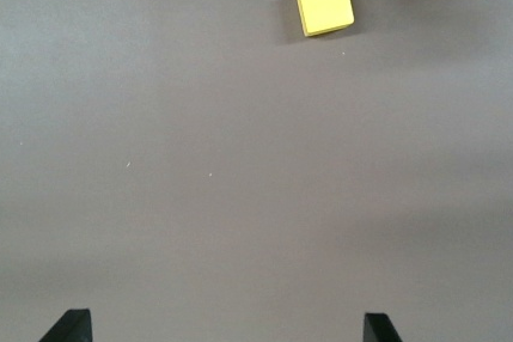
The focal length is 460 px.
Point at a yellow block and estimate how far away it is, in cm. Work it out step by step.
Location: (324, 4)
Edge pixels: (300, 10), (349, 0)
Size in the image = sqrt((349 - 300)**2 + (10 - 0)**2) = 50 px
Real size ~ 5.1 cm
Depth = focal length * real size / size in the image = 460 * 5.1 / 50 = 46.9 cm
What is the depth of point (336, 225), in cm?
56.4
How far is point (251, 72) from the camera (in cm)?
53.6
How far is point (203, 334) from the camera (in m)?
0.590
